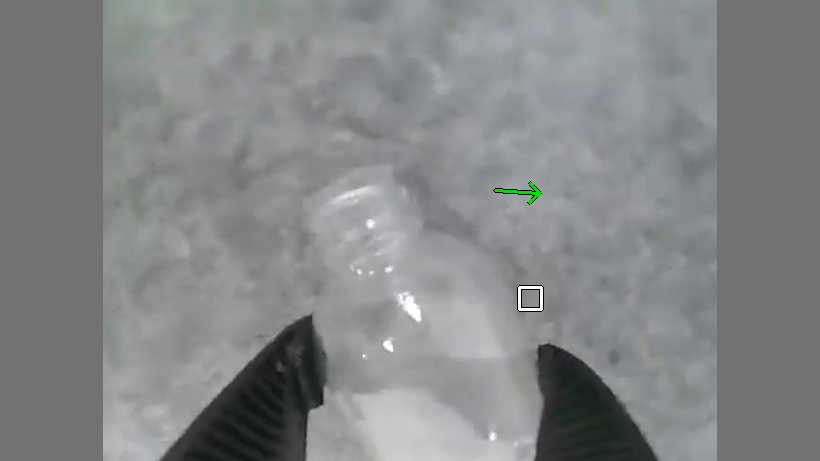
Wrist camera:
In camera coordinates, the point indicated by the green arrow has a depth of 12.8 cm.
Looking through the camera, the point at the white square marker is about 13.8 cm away.
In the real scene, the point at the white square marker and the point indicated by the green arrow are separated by 2.7 cm, point to point.
